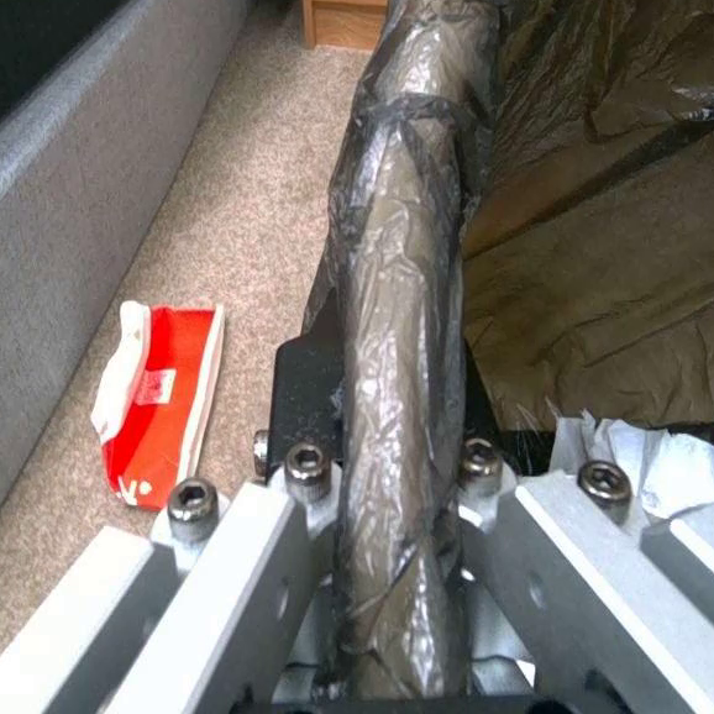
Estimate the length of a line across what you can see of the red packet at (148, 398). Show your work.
Real size ≈ 9.9 cm
Opposite edges: (99, 386), (208, 413)
Apparent size = √((208 - 99)² + (413 - 386)²) = 112 px
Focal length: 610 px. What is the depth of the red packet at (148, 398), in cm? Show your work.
Distance from the camera = focal length · real size / apparent size = 610 · 9.9 / 112 = 53.9 cm
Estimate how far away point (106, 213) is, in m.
0.600
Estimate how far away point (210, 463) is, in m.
0.519
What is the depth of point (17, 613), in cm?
46.7
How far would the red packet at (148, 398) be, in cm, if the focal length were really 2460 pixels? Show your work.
Distance from the camera = focal length · real size / apparent size = 2460 · 9.9 / 112 = 217.4 cm
